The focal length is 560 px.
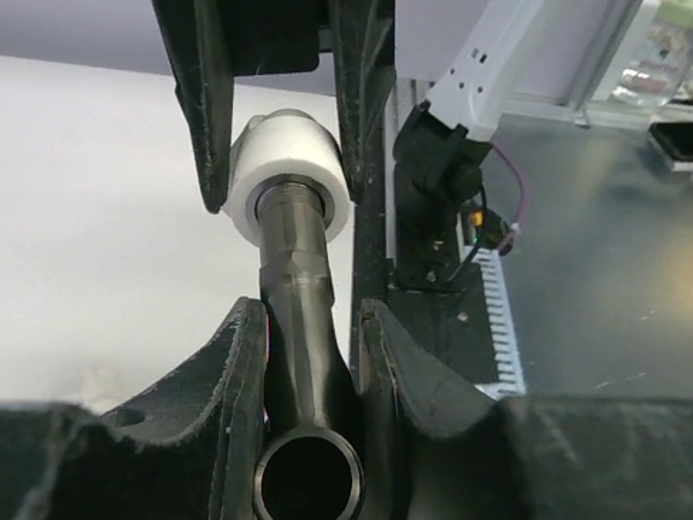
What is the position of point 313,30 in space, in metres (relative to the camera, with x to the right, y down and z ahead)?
(-0.013, -0.091, 0.218)

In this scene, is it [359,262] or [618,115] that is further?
[618,115]

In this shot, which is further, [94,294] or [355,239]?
[355,239]

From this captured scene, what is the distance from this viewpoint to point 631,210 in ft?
2.352

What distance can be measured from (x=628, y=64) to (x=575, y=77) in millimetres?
76

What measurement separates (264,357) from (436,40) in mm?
781

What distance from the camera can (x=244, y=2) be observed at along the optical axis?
20.5cm

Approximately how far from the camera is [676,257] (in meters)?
0.670

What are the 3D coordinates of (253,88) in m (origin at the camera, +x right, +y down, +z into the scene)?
(-0.134, -0.246, 0.791)

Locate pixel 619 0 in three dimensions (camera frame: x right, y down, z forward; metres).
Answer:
(0.365, -0.346, 0.741)

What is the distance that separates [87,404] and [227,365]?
1.270 ft

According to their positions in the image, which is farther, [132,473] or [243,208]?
[243,208]

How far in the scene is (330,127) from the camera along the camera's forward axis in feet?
2.488

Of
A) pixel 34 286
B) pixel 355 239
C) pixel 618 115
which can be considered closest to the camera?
pixel 34 286

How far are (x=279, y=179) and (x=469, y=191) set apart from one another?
413 millimetres

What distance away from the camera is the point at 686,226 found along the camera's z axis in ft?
2.335

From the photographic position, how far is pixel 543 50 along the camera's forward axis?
803 mm

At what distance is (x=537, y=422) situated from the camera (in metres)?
0.037

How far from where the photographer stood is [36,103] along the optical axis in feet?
2.318

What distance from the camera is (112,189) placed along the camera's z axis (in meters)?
0.623

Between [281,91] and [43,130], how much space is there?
0.321 meters

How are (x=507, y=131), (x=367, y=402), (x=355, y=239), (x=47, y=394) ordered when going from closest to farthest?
(x=367, y=402) → (x=47, y=394) → (x=355, y=239) → (x=507, y=131)

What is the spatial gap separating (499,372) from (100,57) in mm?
731
